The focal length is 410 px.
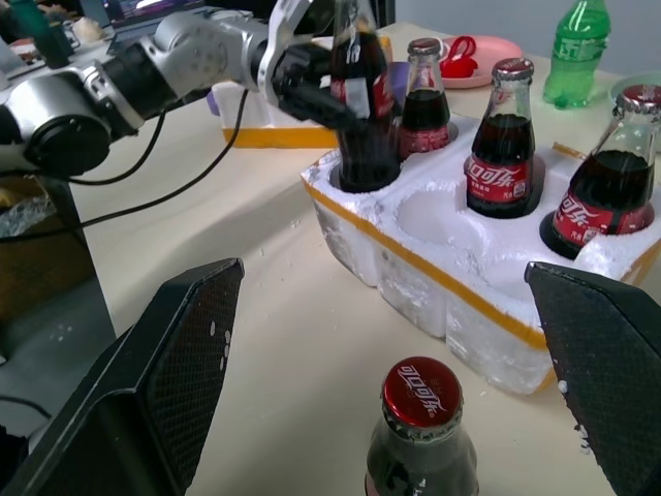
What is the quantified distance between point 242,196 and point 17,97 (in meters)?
0.264

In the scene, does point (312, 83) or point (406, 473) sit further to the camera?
point (312, 83)

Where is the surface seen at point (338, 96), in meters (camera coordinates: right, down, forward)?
(0.010, -0.118, 0.318)

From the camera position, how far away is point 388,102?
0.325m

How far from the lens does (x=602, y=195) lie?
0.833 feet

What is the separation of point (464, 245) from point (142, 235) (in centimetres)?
39.2

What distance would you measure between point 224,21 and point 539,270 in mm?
366

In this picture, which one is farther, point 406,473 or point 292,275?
point 292,275

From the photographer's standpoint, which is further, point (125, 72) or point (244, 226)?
point (244, 226)

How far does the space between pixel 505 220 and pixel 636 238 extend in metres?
0.087

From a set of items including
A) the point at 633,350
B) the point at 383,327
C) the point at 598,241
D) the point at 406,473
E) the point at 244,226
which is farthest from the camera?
the point at 244,226

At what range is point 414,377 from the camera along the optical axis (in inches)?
5.71

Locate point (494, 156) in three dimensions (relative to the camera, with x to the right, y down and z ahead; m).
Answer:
(0.125, -0.067, 0.301)

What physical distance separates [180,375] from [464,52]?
750 mm

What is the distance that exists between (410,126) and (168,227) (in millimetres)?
323

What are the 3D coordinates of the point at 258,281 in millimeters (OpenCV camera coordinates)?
(-69, 35, 422)

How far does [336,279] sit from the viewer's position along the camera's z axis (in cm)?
40.7

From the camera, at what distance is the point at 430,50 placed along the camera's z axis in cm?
33.2

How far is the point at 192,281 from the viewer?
0.078 metres

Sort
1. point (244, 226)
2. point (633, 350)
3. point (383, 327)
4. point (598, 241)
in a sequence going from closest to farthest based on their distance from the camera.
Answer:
1. point (633, 350)
2. point (598, 241)
3. point (383, 327)
4. point (244, 226)

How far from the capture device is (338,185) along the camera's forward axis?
373 millimetres

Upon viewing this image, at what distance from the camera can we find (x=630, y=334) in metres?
0.065

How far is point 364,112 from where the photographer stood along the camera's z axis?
1.042 ft
